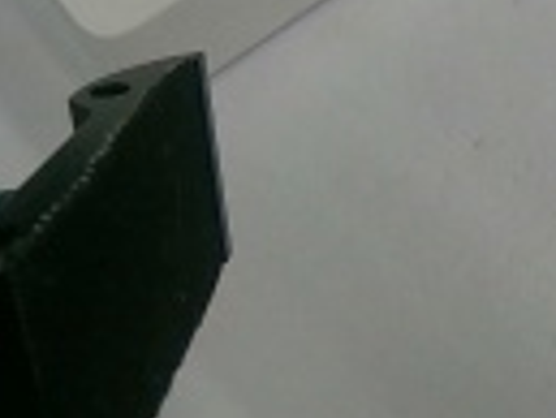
Q: What is the distance between the camera and the point at column 428, row 385?
A: From where the picture was taken, the point at column 428, row 385 is about 188 mm away.
Q: Give an estimate of the distance between the point at column 153, row 217 and the point at column 346, row 140.
A: A straight line from the point at column 153, row 217 to the point at column 346, row 140 would be 118 mm long.
Q: Depth to the point at column 346, row 140, please.
A: The depth of the point at column 346, row 140 is 213 mm.
Q: In this picture, how far from the camera is the point at column 148, row 381?
A: Measured from the camera, the point at column 148, row 381 is 98 mm away.
Q: 100 mm: is the point at column 484, row 359 farther than that from the camera?
A: yes
Q: I want to know how far the point at column 532, row 66 is from the camera.
A: The camera sees the point at column 532, row 66 at a depth of 210 mm.
Q: Tell me the distance from the camera to the point at column 424, row 226.
A: The distance from the camera to the point at column 424, row 226 is 201 mm.
